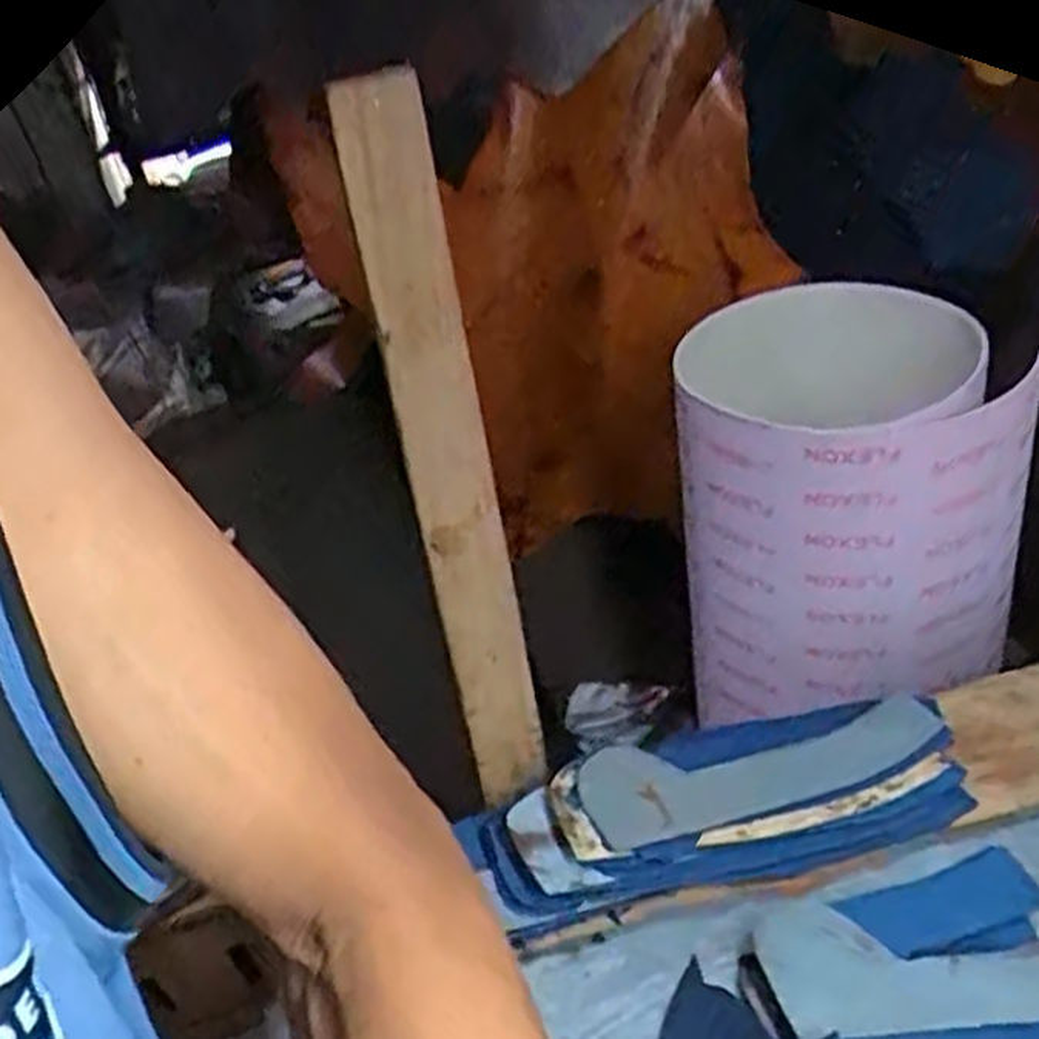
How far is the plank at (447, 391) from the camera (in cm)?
46.5
